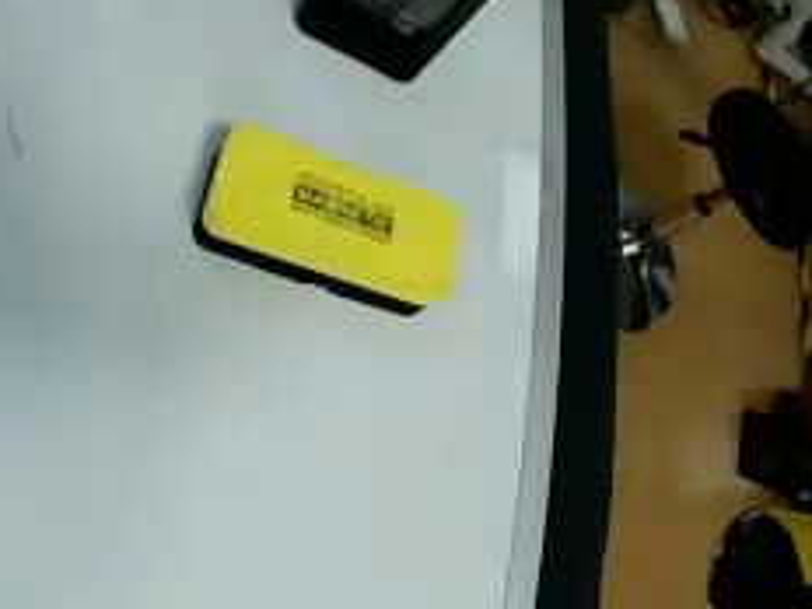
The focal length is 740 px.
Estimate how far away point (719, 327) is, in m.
1.625
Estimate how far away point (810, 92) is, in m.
2.385
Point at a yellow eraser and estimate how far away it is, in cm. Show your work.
Position in the image: (288, 208)
Edges: (212, 182), (454, 263)
Apparent size = sqrt((454 - 212)^2 + (263 - 182)^2) = 255 px
True size ≈ 10.9 cm
Depth = focal length * true size / apparent size = 740 * 10.9 / 255 = 31.6 cm
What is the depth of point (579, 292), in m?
0.379
